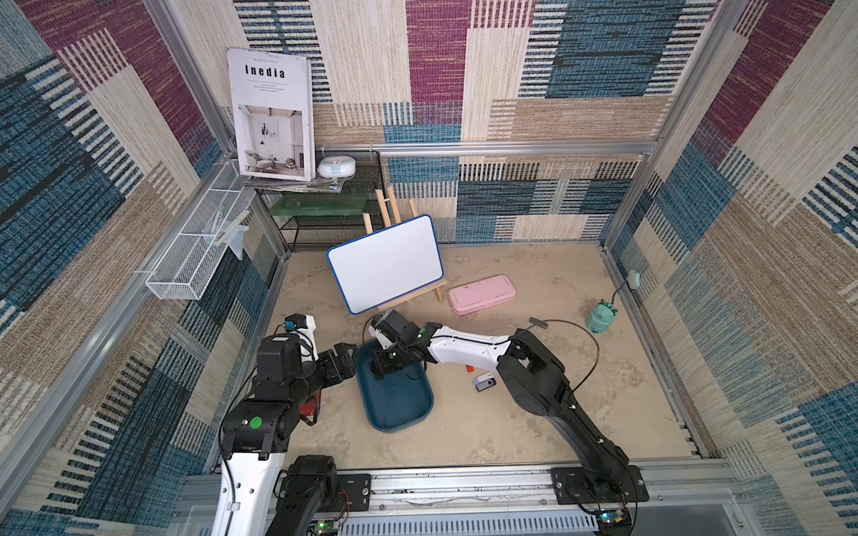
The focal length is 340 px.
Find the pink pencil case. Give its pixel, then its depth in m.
(484, 293), 1.070 m
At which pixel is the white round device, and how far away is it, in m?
(334, 166), 0.888 m
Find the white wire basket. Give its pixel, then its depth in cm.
(184, 270), 71.5 cm
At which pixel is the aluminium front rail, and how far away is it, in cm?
(498, 501), 74.3 cm
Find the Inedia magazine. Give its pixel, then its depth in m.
(274, 92), 0.772 m
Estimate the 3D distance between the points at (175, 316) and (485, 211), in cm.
91.7
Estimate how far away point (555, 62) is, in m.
0.805
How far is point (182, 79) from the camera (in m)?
0.784
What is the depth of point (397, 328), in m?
0.759
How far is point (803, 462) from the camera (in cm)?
62.0
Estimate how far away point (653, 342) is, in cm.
102.8
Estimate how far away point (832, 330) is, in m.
0.564
